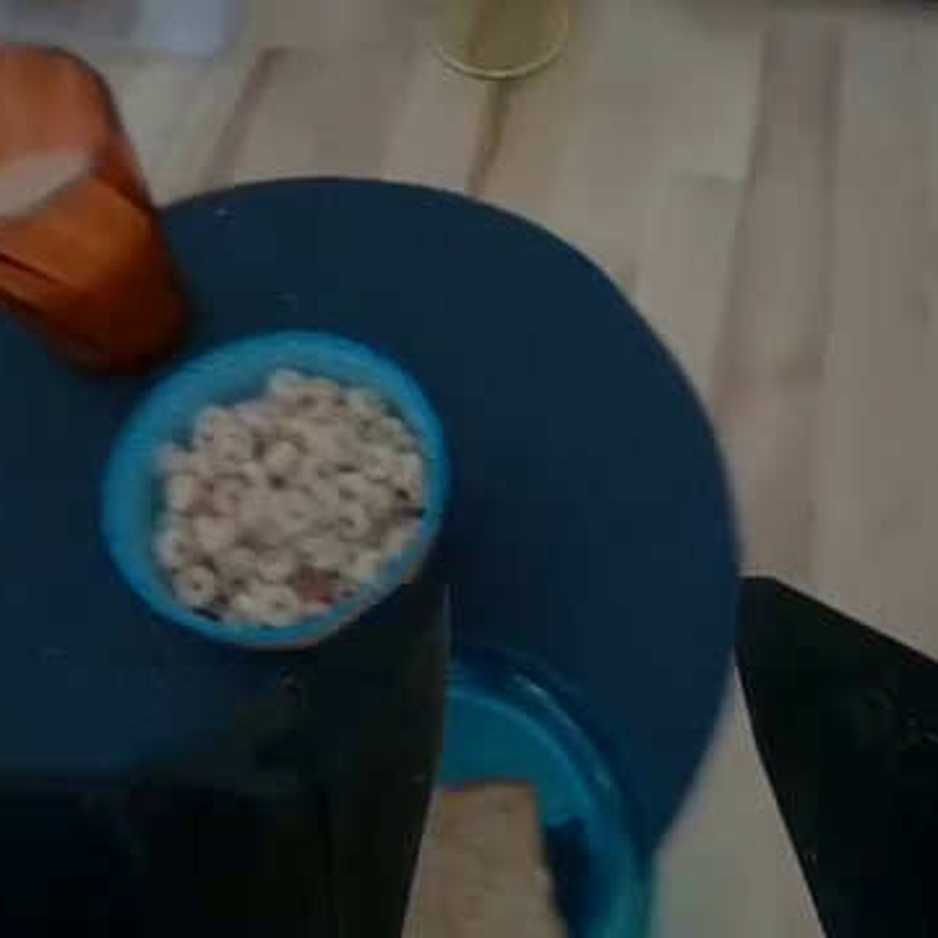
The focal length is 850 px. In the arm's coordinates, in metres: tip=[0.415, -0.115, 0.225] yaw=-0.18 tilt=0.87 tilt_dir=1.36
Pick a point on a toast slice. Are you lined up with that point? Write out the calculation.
Toast slice: at (478, 868)
Spot straight below the gripper: (540, 834)
Offset right in the image ≈ -0.022 m
Offset up in the image ≈ -0.011 m
Image right, in the arm's axes = (cos(yaw), sin(yaw)) = (cos(-0.18), sin(-0.18)) = (0.984, -0.179)
Image up, in the arm's axes = (-sin(yaw), cos(yaw)) = (0.179, 0.984)
Move = offset right · image right + offset up · image up = -0.022 · (0.984, -0.179) + (-0.011) · (0.179, 0.984) = (-0.024, -0.007) m
New position = tip + move = (0.415, -0.115) + (-0.024, -0.007) = (0.391, -0.122) m
Distance to move = √((-0.024)² + (-0.007)²) = 0.025 m
Lined up (within 0.02 m)? 0.025 ≥ 0.02, so no
